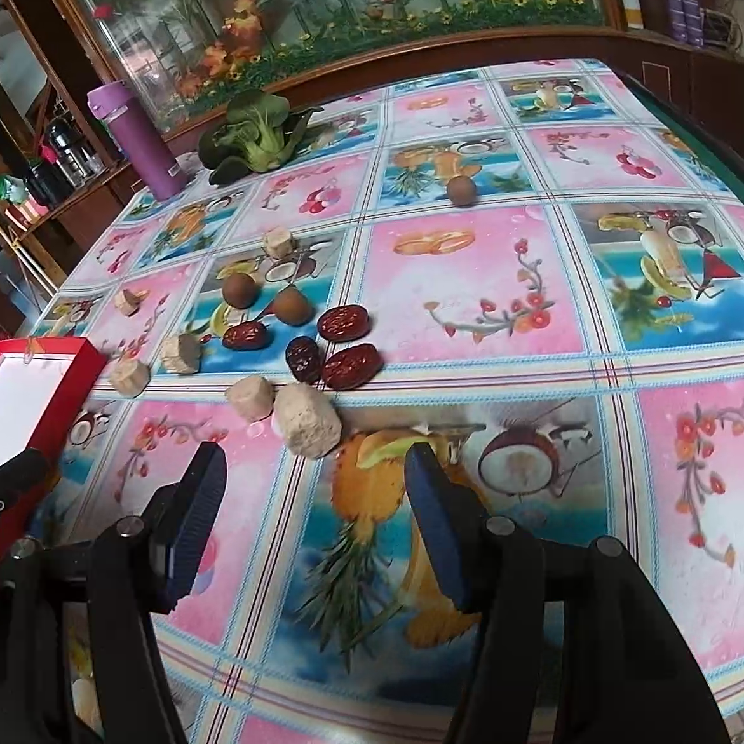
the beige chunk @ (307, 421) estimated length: 1.4 inches
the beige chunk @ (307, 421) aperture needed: 1.0 inches
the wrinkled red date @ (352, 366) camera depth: 7.2 inches
